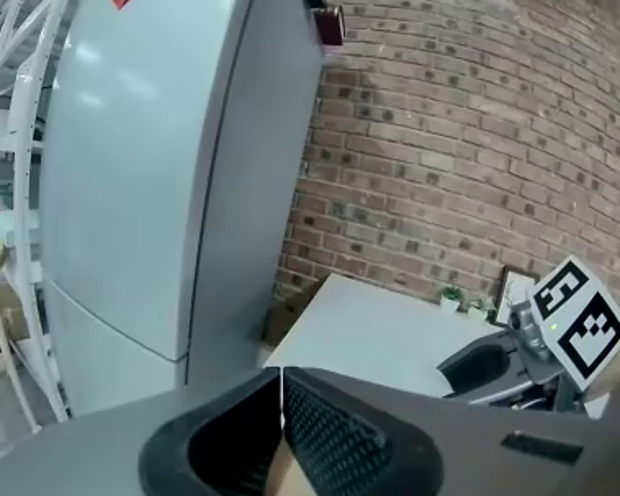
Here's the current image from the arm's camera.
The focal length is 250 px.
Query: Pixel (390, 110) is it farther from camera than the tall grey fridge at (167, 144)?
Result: Yep
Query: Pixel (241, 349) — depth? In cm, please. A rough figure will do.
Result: Around 72 cm
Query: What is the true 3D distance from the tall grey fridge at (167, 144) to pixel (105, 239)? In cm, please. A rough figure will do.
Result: Around 21 cm
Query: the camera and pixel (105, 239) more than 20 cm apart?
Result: Yep
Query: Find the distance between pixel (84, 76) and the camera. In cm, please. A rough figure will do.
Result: Around 31 cm
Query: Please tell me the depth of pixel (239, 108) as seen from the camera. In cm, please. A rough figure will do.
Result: Around 36 cm
